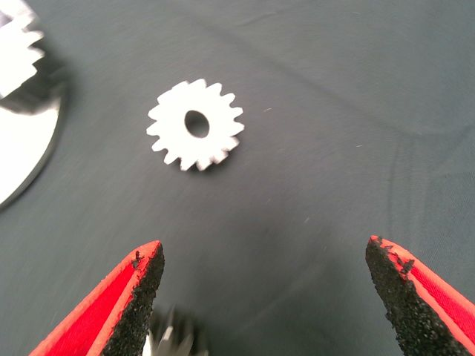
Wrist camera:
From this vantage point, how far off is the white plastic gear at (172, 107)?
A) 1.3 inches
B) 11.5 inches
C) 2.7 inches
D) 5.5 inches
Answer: D
